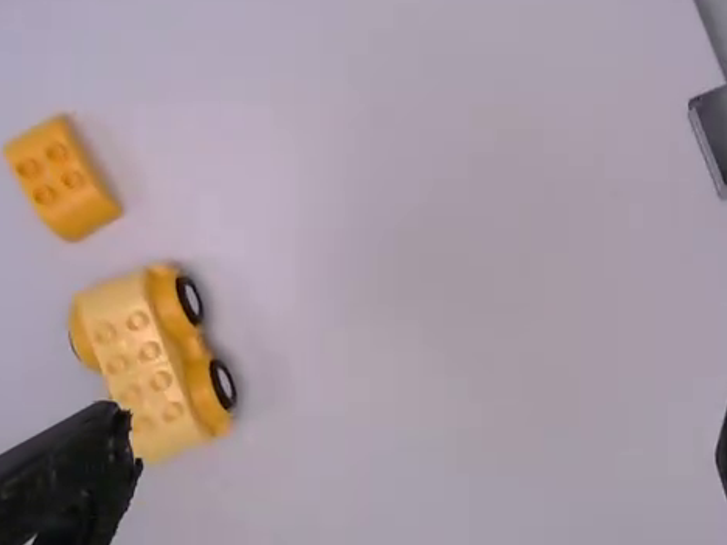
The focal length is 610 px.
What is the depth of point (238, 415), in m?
0.333
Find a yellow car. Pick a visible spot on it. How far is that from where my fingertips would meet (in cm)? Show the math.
Where the fingertips would meet: pixel (425, 433), depth ≈ 9.5 cm
Yellow car: pixel (137, 320), depth ≈ 29.1 cm
Forward = object depth - fingertip depth = 29.1 - 9.5 = 19.6 cm
Right of the fingertips ≈ -13.7 cm
Down from the fingertips ≈ 1.8 cm
Straight-line distance = sqrt(forward^2 + right^2 + down^2) = sqrt(19.6^2 + (-13.7)^2 + 1.8^2) = 24.0 cm
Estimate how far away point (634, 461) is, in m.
0.357
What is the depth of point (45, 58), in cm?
32.6
